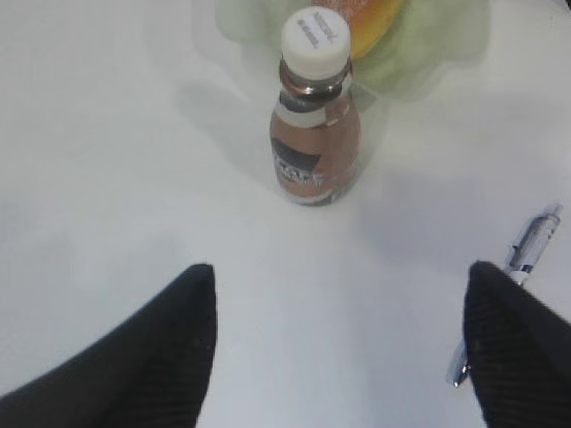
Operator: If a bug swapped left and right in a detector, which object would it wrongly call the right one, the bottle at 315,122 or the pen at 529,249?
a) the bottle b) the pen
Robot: a) the bottle
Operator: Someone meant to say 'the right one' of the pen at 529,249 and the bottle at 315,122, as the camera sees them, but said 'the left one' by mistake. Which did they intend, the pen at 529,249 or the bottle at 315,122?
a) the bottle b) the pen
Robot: b) the pen
